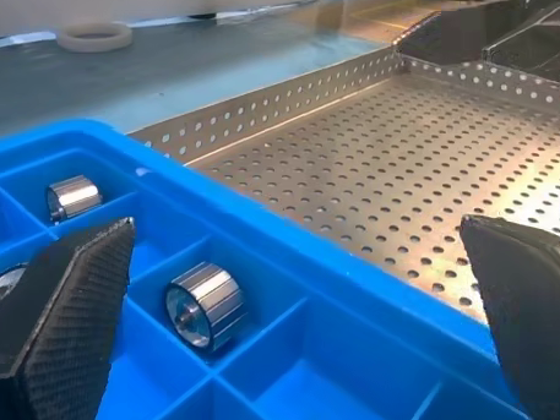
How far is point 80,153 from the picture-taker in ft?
0.890

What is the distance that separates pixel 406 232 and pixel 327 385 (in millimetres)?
135

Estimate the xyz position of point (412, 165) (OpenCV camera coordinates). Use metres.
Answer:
(0.102, -0.034, 0.380)

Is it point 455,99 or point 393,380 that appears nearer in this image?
point 393,380

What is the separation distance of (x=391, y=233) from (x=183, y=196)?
138 mm

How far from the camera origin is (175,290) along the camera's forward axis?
202mm

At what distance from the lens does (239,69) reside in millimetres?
548

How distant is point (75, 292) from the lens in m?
0.072

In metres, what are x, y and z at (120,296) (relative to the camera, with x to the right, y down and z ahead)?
(-0.031, 0.017, 0.092)

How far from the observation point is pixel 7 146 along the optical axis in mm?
247

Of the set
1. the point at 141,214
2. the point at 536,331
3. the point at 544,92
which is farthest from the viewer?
the point at 544,92

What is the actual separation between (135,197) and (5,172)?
0.236 ft

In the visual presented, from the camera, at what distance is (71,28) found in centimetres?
59.3

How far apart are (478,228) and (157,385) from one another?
145mm

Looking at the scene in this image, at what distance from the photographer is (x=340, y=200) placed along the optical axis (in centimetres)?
33.1

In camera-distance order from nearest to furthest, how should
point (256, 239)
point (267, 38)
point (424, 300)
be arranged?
point (424, 300)
point (256, 239)
point (267, 38)

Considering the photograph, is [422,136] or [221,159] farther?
[422,136]

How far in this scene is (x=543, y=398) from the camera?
0.260ft

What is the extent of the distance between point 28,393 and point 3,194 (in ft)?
0.702

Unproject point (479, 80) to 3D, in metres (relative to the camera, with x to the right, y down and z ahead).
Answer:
(0.215, -0.141, 0.527)

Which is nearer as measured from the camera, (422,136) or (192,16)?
(422,136)

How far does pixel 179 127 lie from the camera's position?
0.343 m

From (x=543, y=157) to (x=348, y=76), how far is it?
0.625 ft
